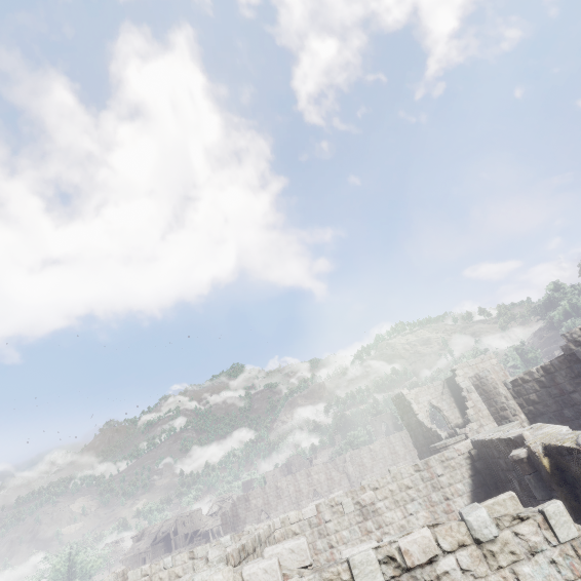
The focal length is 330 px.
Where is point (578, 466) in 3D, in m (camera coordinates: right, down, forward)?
(7.22, 4.44, 8.04)

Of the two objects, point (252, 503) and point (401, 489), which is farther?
point (252, 503)

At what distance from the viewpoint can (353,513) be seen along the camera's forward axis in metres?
13.4

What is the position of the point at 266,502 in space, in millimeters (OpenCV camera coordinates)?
(-3439, 31393, 48367)

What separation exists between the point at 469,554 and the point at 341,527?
387 inches

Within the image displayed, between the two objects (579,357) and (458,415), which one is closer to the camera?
(579,357)

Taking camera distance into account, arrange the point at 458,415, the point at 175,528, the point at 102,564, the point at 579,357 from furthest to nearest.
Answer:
the point at 175,528, the point at 102,564, the point at 458,415, the point at 579,357

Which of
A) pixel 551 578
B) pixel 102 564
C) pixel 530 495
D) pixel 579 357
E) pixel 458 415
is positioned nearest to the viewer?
pixel 551 578

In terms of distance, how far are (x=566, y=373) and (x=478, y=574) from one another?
12.2 m

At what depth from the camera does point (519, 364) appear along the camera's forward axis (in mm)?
62764

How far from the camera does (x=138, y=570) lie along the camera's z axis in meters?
13.6

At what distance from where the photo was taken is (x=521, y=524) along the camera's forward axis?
16.9ft

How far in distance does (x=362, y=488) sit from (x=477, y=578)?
9.65m

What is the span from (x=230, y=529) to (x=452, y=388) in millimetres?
39776

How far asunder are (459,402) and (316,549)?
19.8 meters

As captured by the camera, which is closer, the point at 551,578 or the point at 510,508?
the point at 551,578

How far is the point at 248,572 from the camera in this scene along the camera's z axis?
210 inches

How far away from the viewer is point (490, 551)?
16.6 feet

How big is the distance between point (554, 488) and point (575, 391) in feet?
21.6

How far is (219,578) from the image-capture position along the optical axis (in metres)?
5.38

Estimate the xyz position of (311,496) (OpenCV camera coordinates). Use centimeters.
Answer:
(314, 2991, 4730)

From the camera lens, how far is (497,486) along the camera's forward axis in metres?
12.8

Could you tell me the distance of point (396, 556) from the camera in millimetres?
5185
